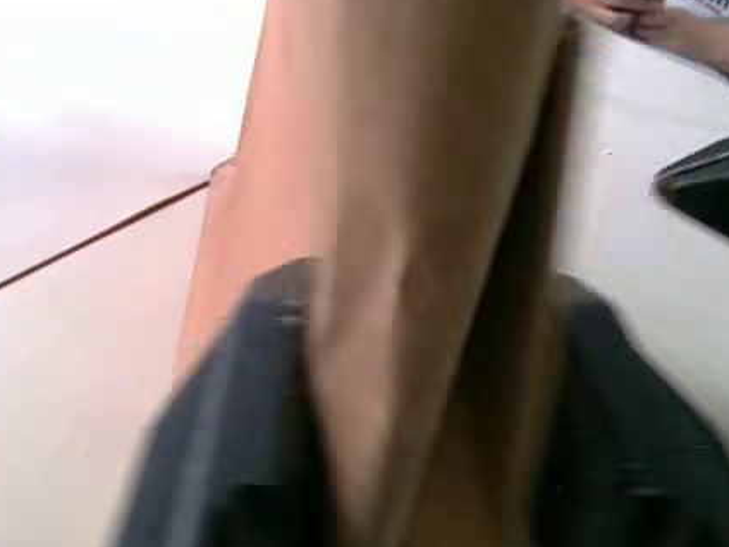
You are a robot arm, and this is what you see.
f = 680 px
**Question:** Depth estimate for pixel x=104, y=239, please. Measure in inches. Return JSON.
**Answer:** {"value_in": 8.3}

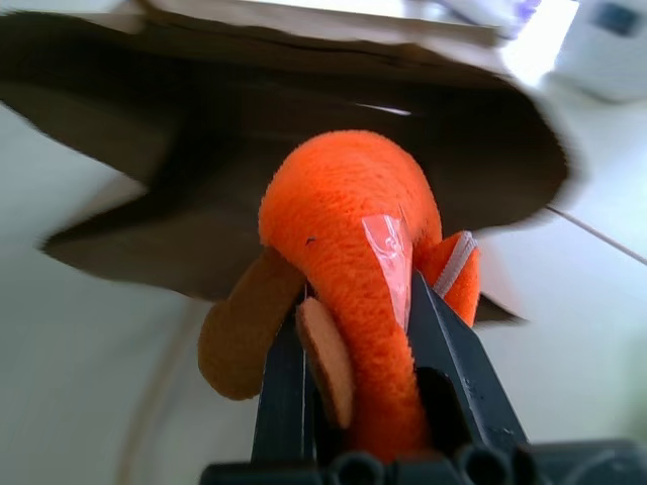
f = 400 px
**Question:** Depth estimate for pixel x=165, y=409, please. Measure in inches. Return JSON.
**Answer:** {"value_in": 6.3}

